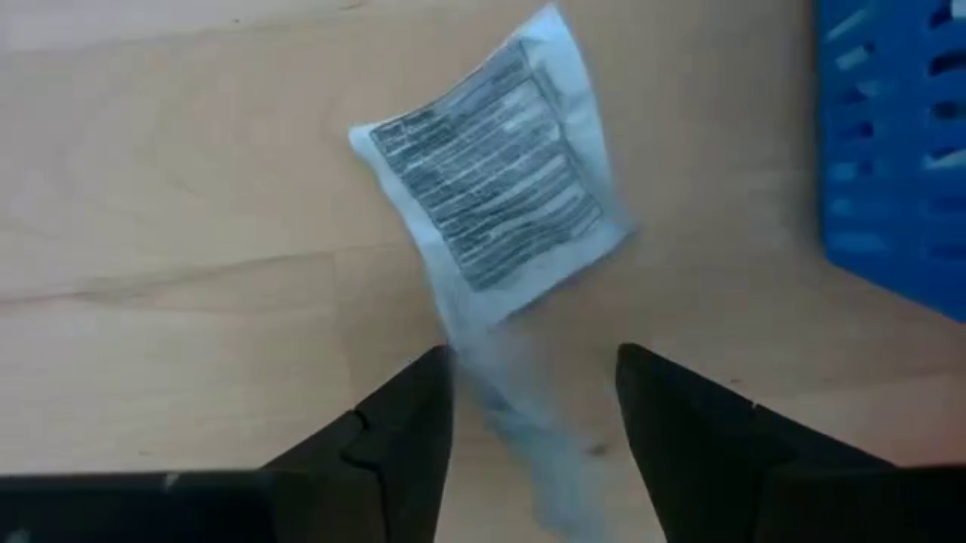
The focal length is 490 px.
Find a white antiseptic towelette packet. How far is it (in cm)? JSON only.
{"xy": [491, 166], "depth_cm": 9.8}
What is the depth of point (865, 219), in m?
0.09
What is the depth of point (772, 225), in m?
0.11
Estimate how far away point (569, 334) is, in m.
0.11
